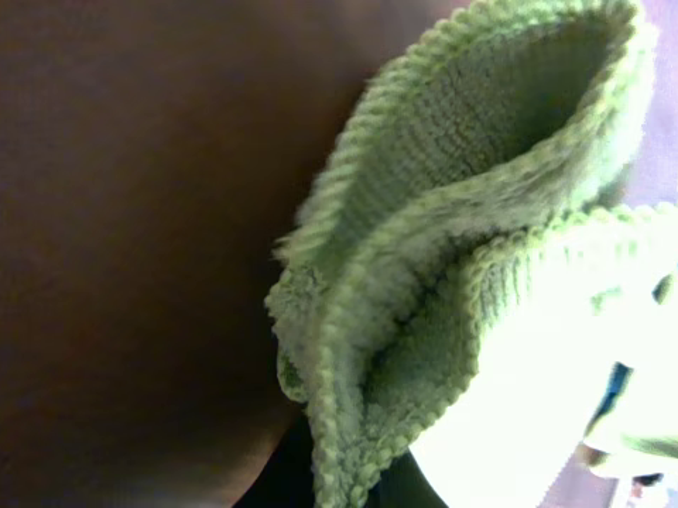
The camera is separated from the spot at pixel x=550, y=74 by eighty-three millimetres.
The range from the camera to the spot at pixel x=425, y=264 is eighty-four millimetres.
The depth of the spot at pixel x=342, y=275 is eighty millimetres.
In the comparison between the spot at pixel x=115, y=229 and the spot at pixel x=492, y=153, the closer to the camera is the spot at pixel x=115, y=229.
The spot at pixel x=266, y=299 has a depth from the camera of ninety-one millimetres.
Measured point to point, the spot at pixel x=342, y=275 and the spot at pixel x=492, y=153 are thirty-nine millimetres apart.
